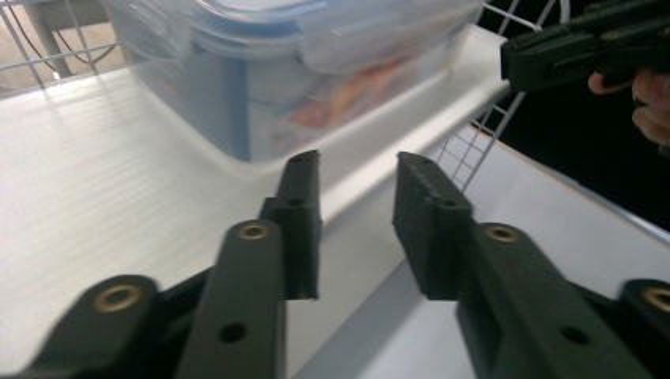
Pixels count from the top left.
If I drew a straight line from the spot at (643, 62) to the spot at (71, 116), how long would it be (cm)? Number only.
29

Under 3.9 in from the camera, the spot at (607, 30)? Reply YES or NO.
NO.

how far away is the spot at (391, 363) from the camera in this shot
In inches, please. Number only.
12

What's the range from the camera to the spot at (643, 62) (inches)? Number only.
7

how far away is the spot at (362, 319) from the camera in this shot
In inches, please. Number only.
12

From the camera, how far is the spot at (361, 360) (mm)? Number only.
294

